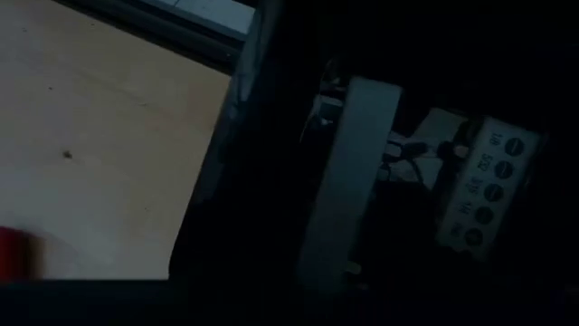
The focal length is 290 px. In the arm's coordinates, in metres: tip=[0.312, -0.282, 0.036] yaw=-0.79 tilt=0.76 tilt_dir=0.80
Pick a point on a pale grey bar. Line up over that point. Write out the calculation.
Pale grey bar: at (348, 181)
Spot straight below the gripper: (319, 214)
Gap right in the image ≈ 0.006 m
Gap up in the image ≈ 0.002 m
Image right, in the arm's axes = (cos(yaw), sin(yaw)) = (cos(-0.79), sin(-0.79)) = (0.704, -0.710)
Image up, in the arm's axes = (-sin(yaw), cos(yaw)) = (0.710, 0.704)
Move = gap right × image right + gap up × image up = 0.006 × (0.704, -0.710) + 0.002 × (0.710, 0.704) = (0.006, -0.003) m
Target = tip + move = (0.312, -0.282) + (0.006, -0.003) = (0.318, -0.285) m
Length of the move = √(0.006² + (-0.003)²) = 0.007 m
Already lined up (within 0.02 m)? 0.007 < 0.02, so yes
